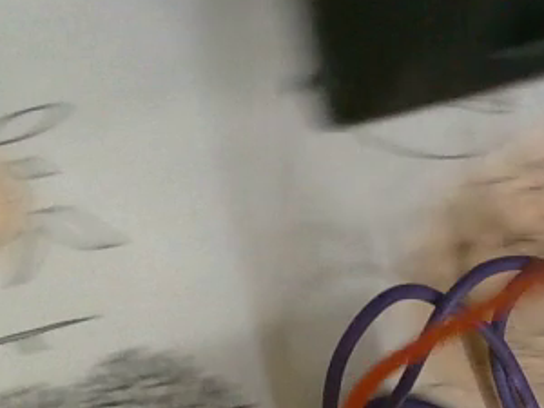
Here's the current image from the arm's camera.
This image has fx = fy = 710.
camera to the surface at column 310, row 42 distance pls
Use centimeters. 8.9 cm
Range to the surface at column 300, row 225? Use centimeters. 9.2 cm
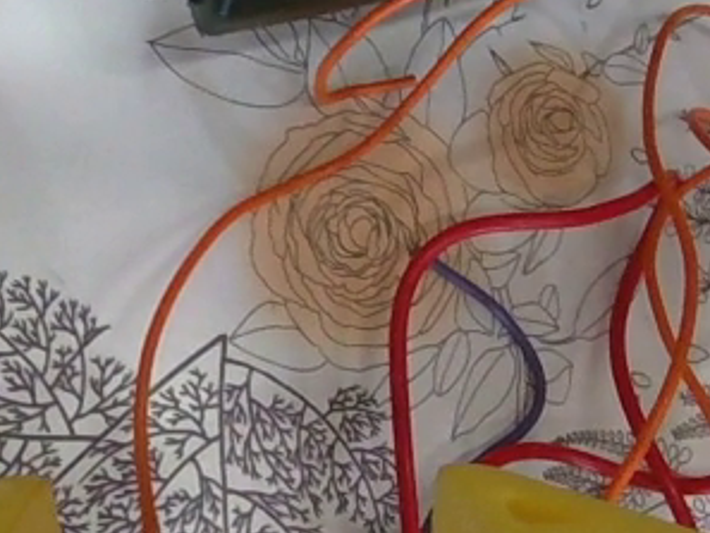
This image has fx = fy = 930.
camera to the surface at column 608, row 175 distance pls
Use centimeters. 17.5 cm
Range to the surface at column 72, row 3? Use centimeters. 13.2 cm
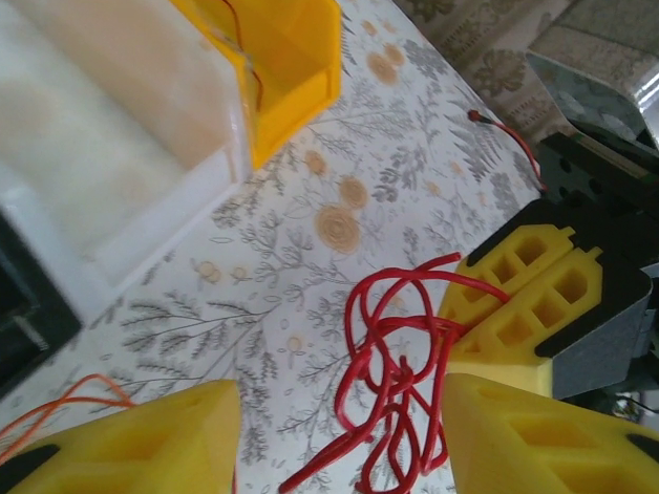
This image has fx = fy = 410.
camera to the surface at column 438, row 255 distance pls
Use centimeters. 36.2 cm
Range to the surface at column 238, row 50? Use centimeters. 20.4 cm
